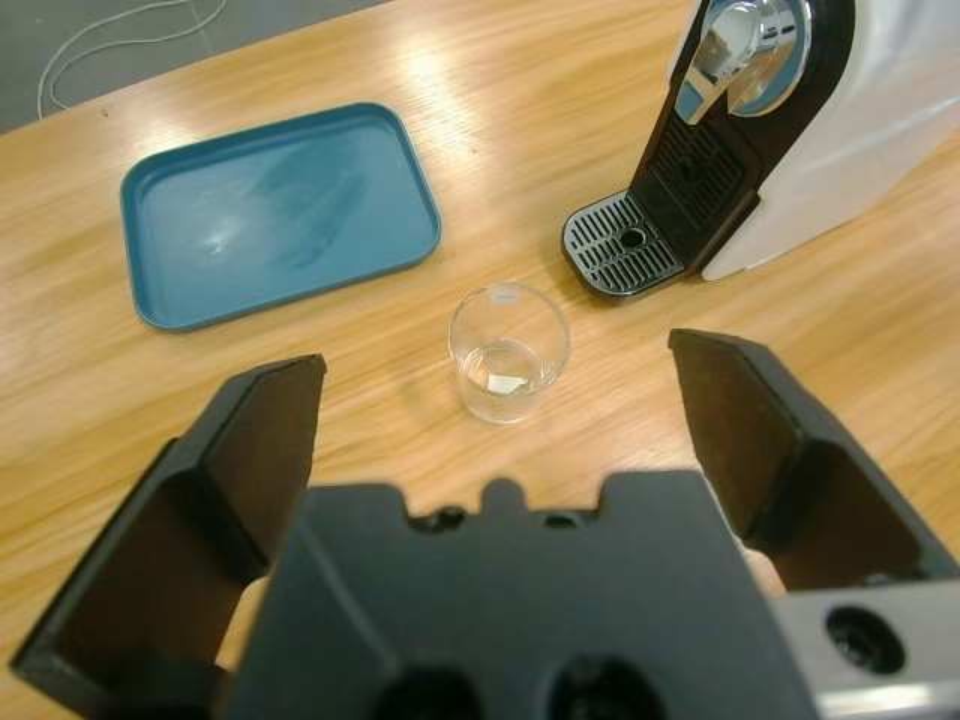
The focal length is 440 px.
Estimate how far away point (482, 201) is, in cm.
38.2
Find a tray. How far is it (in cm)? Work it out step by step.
Pixel: (248, 221)
Edge pixels: (128, 254), (421, 171)
Apparent size = sqrt((421 - 128)^2 + (254 - 171)^2) = 305 px
Actual size ≈ 24.1 cm
Depth = focal length * actual size / apparent size = 440 * 24.1 / 305 = 34.8 cm
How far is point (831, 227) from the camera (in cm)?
37.6
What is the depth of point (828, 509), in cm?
7.1
